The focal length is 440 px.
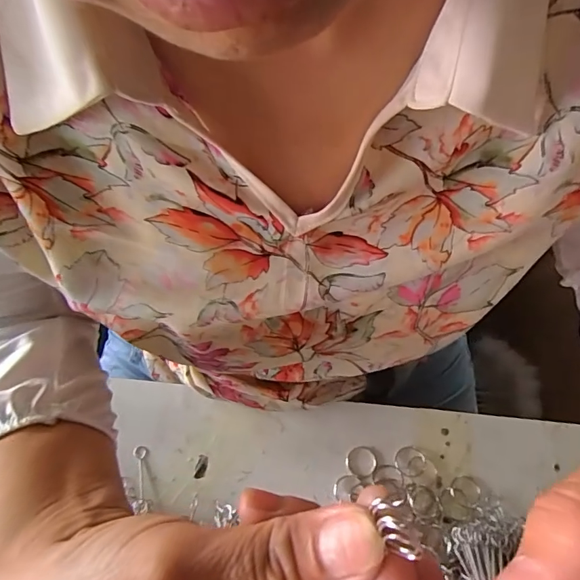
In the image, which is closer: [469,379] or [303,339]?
[303,339]

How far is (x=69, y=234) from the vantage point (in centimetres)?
20.2

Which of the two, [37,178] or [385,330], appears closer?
[37,178]

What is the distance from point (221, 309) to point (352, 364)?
0.371ft

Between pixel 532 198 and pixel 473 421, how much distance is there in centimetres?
24.5

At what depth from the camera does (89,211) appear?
0.198 m

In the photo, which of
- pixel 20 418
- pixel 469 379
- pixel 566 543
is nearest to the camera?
pixel 566 543

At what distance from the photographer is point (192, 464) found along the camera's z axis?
0.367 meters

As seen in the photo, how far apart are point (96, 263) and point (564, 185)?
221 mm

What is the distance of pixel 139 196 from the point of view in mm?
196

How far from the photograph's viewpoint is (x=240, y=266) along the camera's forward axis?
22.0cm

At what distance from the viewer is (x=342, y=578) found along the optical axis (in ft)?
0.344

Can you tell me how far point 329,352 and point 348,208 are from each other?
105 millimetres

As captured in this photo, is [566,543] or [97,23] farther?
[97,23]

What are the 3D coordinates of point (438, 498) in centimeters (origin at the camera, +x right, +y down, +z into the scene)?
(11.9, 16.7, 35.1)

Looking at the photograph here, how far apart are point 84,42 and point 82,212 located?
7.9cm

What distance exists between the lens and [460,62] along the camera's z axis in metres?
0.152

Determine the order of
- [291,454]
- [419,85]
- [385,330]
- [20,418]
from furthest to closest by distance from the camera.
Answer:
1. [291,454]
2. [385,330]
3. [20,418]
4. [419,85]

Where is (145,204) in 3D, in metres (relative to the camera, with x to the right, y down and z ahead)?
(-0.066, -0.039, 0.198)

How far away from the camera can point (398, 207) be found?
0.693 feet

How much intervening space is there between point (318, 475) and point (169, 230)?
253 millimetres

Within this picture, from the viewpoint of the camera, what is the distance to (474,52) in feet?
0.490

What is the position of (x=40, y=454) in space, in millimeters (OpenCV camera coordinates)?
(-103, 68, 180)
